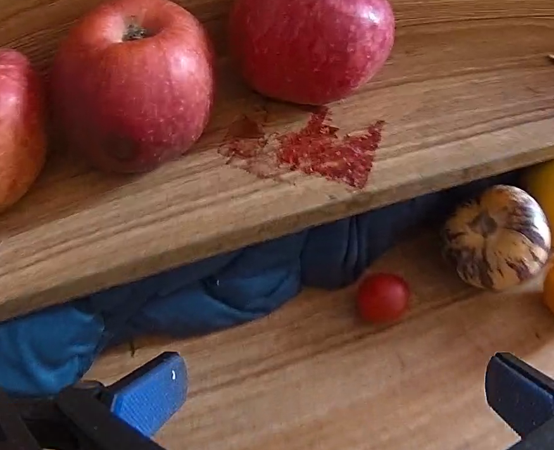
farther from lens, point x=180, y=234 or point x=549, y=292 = point x=549, y=292
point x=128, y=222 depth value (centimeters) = 16.7
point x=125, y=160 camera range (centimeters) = 16.3
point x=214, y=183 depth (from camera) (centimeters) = 17.6
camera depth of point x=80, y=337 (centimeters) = 18.1
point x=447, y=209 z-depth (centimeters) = 21.0
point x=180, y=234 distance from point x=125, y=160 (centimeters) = 3.4
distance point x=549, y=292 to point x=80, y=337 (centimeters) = 21.4
